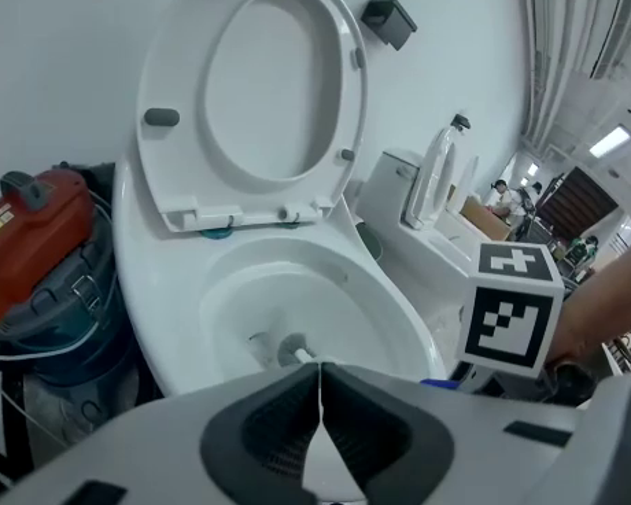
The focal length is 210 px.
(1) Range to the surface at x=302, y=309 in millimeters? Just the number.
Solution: 434
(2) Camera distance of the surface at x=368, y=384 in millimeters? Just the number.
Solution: 77
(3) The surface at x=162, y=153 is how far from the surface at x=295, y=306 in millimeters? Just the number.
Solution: 360
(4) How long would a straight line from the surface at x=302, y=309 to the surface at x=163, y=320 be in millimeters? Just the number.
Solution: 296
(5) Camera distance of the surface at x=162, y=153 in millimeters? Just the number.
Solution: 194
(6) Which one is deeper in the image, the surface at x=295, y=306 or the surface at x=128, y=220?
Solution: surface at x=295, y=306
